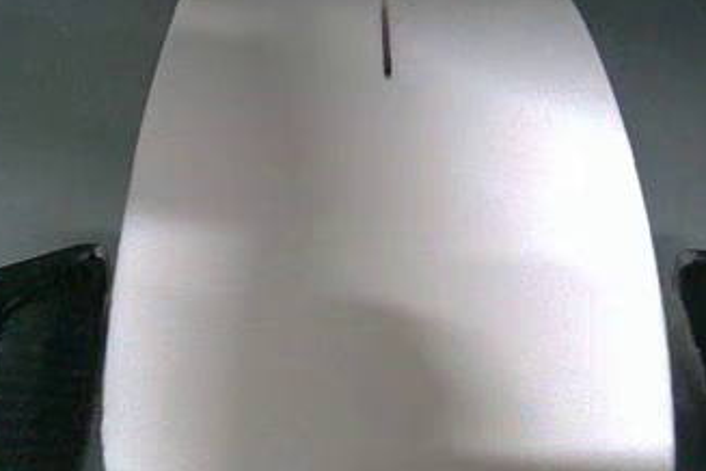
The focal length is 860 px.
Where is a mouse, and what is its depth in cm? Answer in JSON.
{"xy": [387, 396], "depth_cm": 8.0}
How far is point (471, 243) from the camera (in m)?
0.089
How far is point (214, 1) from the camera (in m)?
0.114
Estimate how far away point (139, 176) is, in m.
0.093
